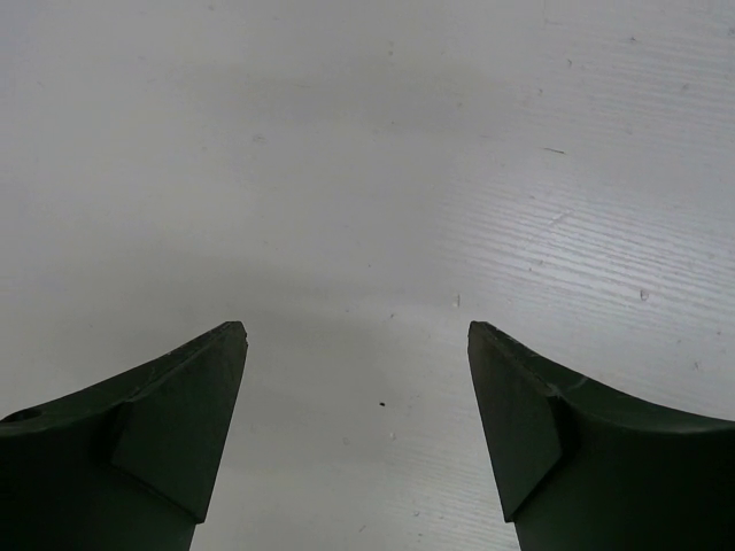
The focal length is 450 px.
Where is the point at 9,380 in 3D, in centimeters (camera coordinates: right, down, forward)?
(-20.4, 5.6, 25.1)

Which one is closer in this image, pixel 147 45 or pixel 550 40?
pixel 550 40

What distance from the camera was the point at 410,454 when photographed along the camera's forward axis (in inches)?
8.92

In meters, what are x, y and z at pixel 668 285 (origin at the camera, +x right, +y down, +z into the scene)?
(0.143, 0.002, 0.214)

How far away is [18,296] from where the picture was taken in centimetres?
25.1

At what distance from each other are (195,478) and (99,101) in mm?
228

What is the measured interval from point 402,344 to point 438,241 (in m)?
0.055

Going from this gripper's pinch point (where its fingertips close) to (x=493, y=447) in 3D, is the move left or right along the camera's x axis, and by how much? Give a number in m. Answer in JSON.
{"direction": "right", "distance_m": 0.038}

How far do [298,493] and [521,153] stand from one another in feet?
0.681

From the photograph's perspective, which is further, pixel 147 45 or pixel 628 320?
pixel 147 45

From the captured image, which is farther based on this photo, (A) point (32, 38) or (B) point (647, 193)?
(A) point (32, 38)

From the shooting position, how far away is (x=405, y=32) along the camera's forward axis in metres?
0.228

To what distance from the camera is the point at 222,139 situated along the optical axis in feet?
0.781

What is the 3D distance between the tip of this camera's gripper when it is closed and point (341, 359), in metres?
0.085

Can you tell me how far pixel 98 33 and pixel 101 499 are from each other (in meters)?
0.268

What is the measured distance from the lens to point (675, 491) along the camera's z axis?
2.04 inches

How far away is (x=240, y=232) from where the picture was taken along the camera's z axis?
0.237 meters

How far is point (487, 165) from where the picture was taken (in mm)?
223

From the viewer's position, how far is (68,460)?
0.065 metres

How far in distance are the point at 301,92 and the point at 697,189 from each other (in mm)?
202

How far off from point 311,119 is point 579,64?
13.6cm

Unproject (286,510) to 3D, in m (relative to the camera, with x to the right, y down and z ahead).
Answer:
(-0.044, 0.119, 0.233)

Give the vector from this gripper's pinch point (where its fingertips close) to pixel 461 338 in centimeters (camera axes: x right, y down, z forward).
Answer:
(5.1, 1.2, 7.5)

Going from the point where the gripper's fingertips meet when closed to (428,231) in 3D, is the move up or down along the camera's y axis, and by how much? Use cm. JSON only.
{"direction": "up", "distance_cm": 4.2}

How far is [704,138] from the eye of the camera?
0.699 ft
